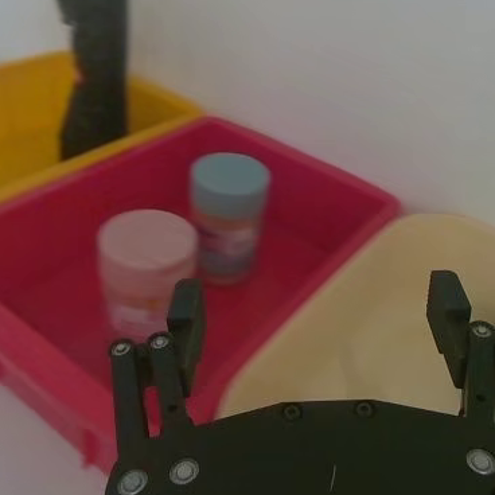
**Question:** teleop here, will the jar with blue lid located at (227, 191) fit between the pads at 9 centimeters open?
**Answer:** yes

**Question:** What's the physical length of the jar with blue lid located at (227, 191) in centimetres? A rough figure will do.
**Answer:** I make the jar with blue lid located at (227, 191) about 9 centimeters.

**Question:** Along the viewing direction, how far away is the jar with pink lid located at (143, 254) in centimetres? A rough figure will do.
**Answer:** Somewhere near 26 centimeters.

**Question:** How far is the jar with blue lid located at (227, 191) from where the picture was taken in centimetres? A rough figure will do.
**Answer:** 32 centimeters.

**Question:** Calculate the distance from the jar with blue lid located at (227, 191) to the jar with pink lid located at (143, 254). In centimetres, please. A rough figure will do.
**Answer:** Best guess: 8 centimeters.

